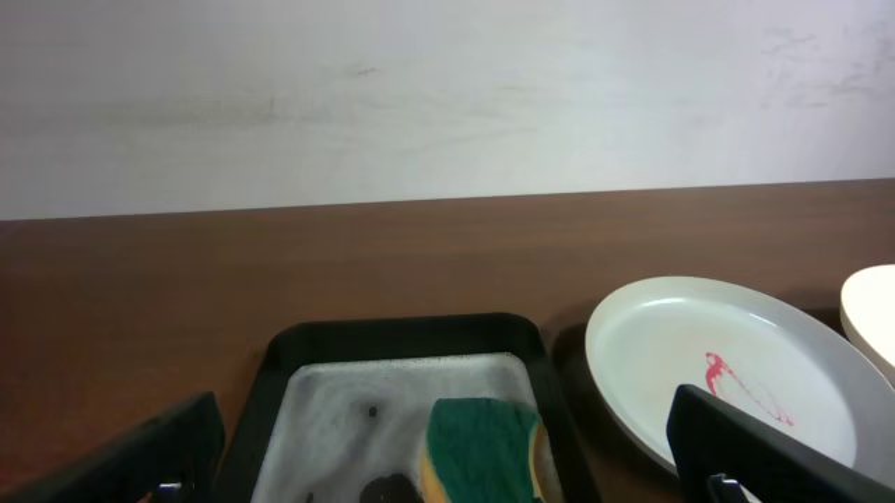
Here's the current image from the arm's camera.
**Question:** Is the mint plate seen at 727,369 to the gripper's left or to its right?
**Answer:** I'd say right.

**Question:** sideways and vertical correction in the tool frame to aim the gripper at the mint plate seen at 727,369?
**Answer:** Go 202 mm to the right and 147 mm down.

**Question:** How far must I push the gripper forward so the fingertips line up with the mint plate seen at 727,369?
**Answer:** 185 mm from the fingertips.

